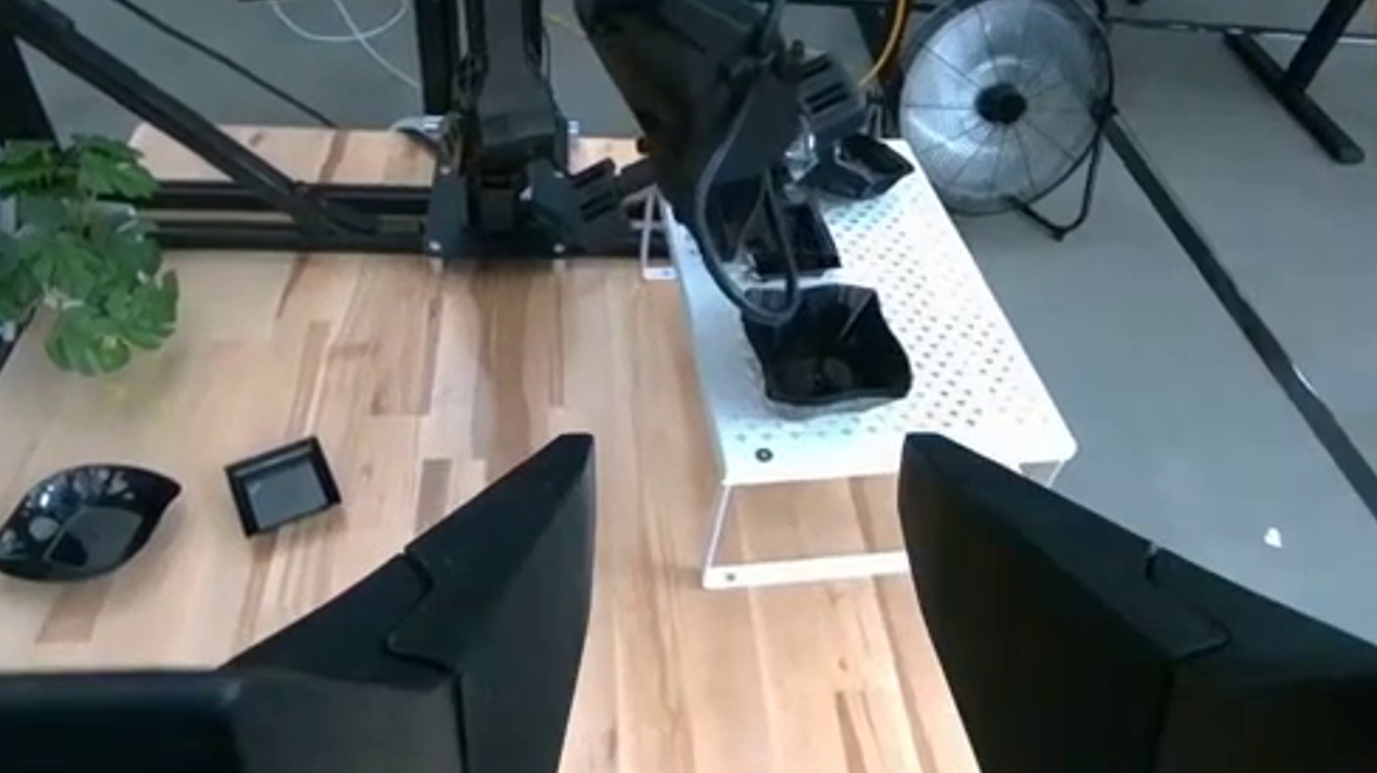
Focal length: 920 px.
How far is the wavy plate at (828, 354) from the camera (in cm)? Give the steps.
Actual size ≈ 8.3 cm
Opposite edges: (762, 373), (890, 330)
Size in pixels = sqrt((890 - 762)^2 + (373 - 330)^2) = 135 px
Distance from the camera = focal length * actual size / size in pixels = 920 * 8.3 / 135 = 56.6 cm
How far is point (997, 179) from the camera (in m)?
2.161
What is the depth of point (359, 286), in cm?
77.6
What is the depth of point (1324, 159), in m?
2.731
